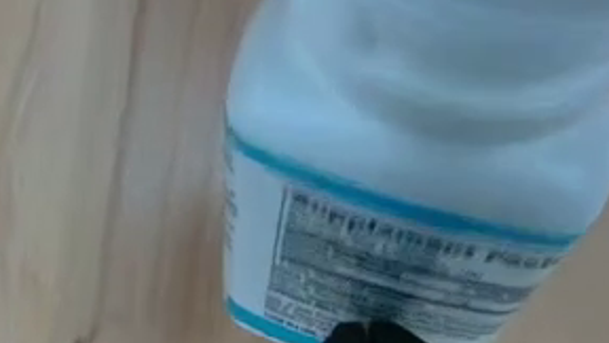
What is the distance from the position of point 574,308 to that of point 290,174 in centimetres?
7.5

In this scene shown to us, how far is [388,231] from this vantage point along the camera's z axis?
10.0 cm

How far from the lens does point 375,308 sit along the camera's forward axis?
0.105m

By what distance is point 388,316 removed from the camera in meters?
0.106

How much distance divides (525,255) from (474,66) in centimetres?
2.9

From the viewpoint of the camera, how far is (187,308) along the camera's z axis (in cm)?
15.1

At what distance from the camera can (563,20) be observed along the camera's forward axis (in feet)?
0.302

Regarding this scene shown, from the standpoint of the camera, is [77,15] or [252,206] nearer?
[252,206]

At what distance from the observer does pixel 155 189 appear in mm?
151

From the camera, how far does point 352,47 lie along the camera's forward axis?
0.321 feet

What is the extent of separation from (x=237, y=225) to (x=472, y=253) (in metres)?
0.037

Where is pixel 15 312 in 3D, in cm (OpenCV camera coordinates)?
(-6.7, 3.3, 15.6)

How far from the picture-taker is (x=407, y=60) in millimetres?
96

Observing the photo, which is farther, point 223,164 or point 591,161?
point 223,164

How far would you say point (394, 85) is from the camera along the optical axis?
0.318 ft

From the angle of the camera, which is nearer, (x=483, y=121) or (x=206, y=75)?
(x=483, y=121)

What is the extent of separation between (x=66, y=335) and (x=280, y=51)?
9.2 centimetres

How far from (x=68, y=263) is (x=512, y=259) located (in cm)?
10.1

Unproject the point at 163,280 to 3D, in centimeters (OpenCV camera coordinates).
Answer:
(-3.1, 2.5, 15.2)

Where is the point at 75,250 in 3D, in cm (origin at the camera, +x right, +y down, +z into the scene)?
(-5.2, 1.8, 15.4)

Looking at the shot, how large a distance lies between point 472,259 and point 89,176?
0.090 meters
